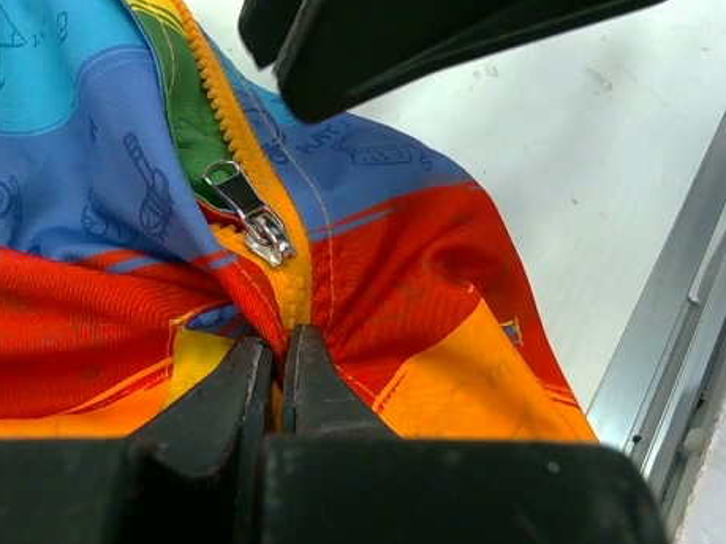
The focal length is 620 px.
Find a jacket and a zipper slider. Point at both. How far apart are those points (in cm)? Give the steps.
Jacket: at (5, 168), depth ≈ 15.1 cm
Zipper slider: at (253, 219), depth ≈ 13.9 cm
Gap across the image ≈ 6.4 cm
Depth gap = 15.1 − 13.9 = 1.2 cm
Distance = √(gap across the image² + depth gap²) = √(6.4² + 1.2²) = 6.5 cm
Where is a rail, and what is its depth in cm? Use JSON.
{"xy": [709, 279], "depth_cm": 25.3}
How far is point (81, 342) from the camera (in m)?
0.14
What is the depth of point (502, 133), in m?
0.26
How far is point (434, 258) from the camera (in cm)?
16.6
